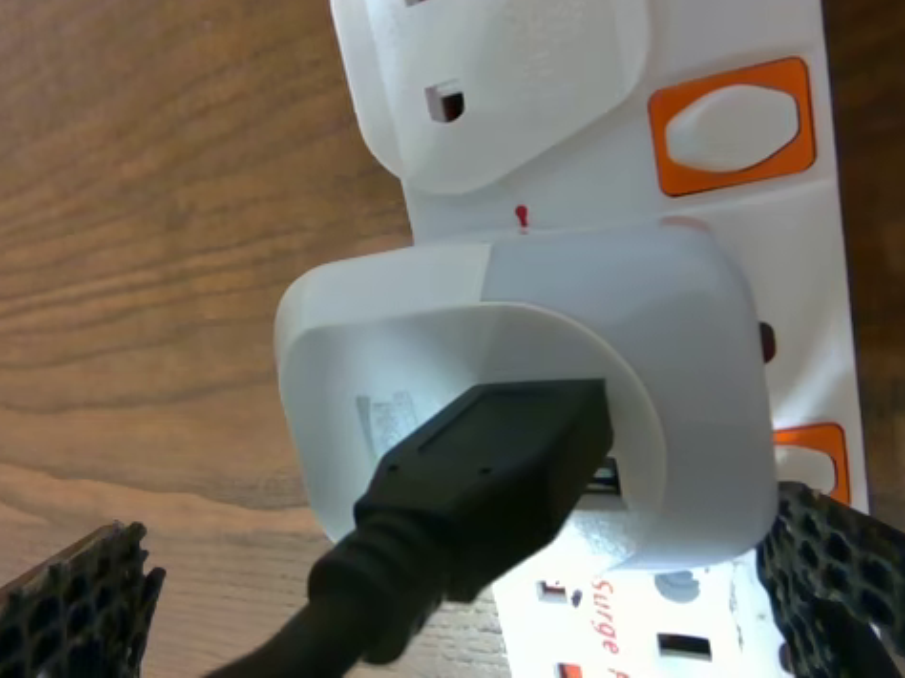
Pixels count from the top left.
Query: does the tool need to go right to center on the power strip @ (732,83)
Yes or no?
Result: yes
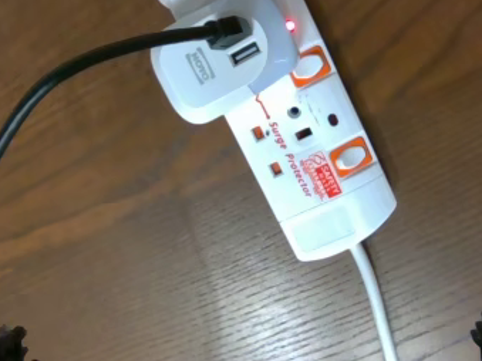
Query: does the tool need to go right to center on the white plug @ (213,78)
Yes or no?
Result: no
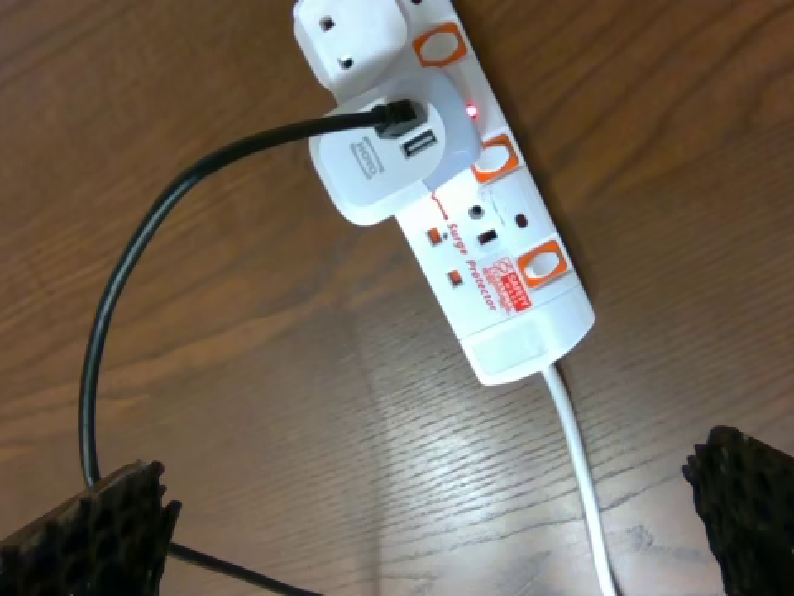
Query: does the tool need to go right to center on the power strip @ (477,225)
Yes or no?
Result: yes
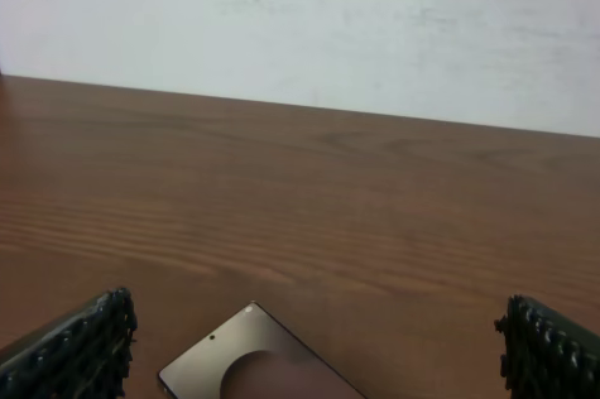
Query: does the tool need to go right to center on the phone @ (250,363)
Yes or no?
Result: no
